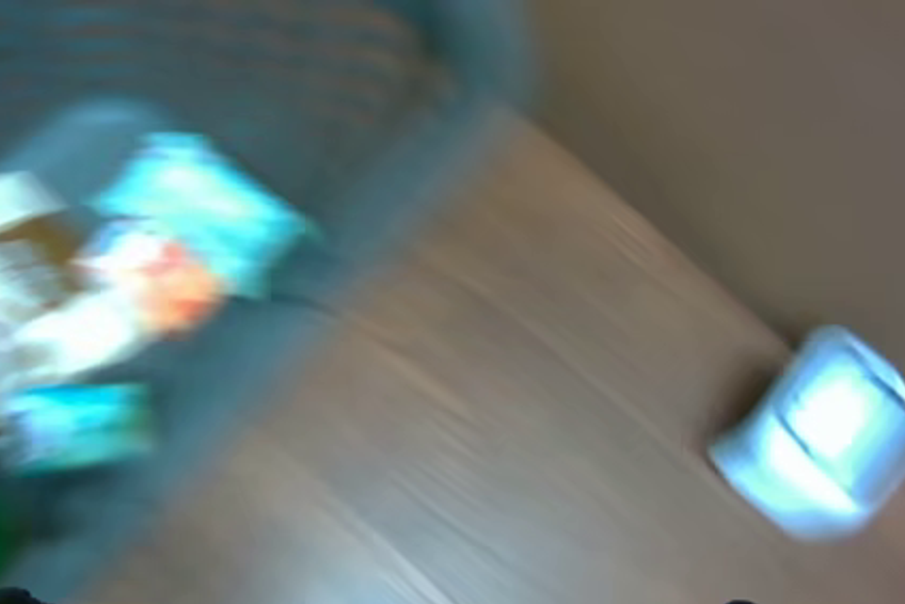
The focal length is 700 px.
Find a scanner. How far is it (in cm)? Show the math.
Pixel: (820, 427)
Edges: (764, 512), (893, 368)
Apparent span = sqrt((893 - 764)^2 + (512 - 368)^2) = 193 px
True span: about 14.8 cm
Distance = focal length * true span / apparent span = 700 * 14.8 / 193 = 53.7 cm
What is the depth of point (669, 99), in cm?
55.0
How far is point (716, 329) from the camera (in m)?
0.618
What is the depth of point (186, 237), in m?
0.472
